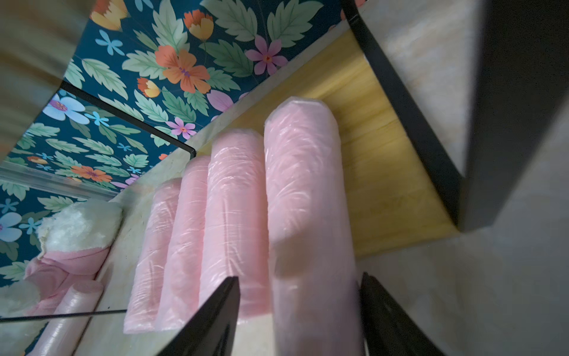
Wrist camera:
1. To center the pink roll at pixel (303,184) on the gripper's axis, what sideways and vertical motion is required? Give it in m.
0.004 meters to the right, then 0.039 meters up
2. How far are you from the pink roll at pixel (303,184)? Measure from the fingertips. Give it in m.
0.046 meters
